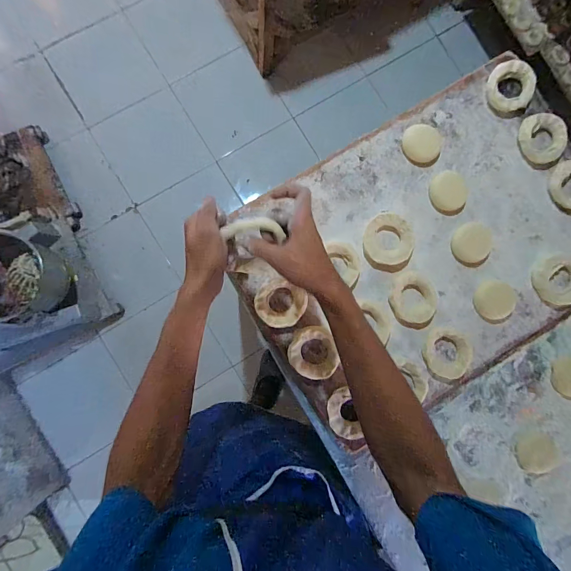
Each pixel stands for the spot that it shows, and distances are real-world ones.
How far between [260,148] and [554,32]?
1297 millimetres

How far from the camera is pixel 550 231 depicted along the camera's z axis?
569 millimetres

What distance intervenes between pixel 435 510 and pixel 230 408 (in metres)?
0.425

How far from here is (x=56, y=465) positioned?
4.540 ft

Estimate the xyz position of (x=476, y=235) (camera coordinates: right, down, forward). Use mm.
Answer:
(311, -81, 552)

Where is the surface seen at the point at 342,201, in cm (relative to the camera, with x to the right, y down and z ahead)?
(9.2, -13.6, 55.0)

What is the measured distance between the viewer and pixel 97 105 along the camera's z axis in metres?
1.449

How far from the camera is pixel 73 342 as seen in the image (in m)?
1.356

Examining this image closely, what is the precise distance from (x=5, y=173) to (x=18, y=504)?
1187mm

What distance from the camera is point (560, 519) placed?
0.594 metres

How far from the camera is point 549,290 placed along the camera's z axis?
566mm

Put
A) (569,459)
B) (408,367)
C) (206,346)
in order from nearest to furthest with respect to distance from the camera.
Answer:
1. (408,367)
2. (569,459)
3. (206,346)

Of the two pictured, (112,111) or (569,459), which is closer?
(569,459)

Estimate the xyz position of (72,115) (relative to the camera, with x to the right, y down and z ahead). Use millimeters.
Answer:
(-898, -717, 1432)

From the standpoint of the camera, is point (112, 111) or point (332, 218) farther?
point (112, 111)

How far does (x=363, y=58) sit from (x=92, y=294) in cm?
161.0

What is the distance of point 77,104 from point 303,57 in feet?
3.280

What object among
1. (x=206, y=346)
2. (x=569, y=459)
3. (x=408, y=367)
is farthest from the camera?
(x=206, y=346)

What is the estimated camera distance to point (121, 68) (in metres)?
1.469

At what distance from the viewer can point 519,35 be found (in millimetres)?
1404

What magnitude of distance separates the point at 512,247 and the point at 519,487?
40.3cm

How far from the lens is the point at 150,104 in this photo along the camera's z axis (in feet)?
4.809

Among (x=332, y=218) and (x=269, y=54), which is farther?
(x=269, y=54)
